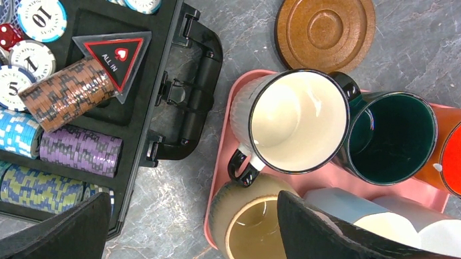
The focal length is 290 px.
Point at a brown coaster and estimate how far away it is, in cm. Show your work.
Pixel: (324, 33)
Edge pixels: (275, 36), (373, 36)
Size in the image = 373 - 275 = 98 px
Real size ≈ 11.0 cm
Distance = focal length × real size / size in the image = 290 × 11.0 / 98 = 32.6 cm
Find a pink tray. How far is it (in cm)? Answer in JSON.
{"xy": [330, 176], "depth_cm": 35.8}
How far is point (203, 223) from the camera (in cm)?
36.2
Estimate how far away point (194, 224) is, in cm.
36.1
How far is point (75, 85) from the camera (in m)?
0.237
